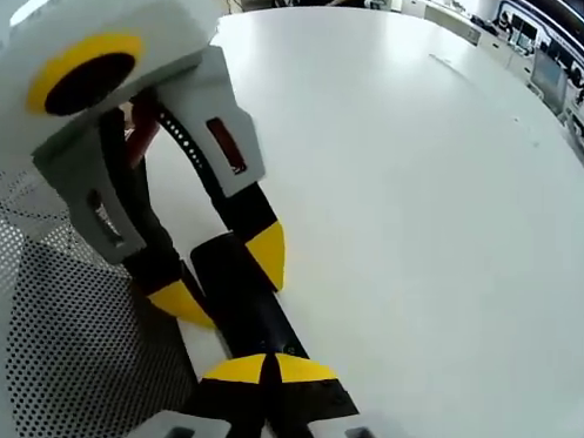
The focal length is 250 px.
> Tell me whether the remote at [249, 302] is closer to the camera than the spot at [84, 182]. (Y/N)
N
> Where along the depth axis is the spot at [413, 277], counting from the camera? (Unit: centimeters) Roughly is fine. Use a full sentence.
Along the camera's viewing axis, the spot at [413, 277] is 16 cm out.
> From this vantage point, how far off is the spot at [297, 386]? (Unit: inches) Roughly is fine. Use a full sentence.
From the viewpoint of this photo, the spot at [297, 386] is 3 in away.
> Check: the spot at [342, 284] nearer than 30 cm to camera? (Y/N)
Y
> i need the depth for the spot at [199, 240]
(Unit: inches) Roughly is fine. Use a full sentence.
Looking through the camera, the spot at [199, 240] is about 7 in away.
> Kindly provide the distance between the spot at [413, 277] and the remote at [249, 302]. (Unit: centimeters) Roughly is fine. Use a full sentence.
Between the spot at [413, 277] and the remote at [249, 302], the distance is 12 cm.
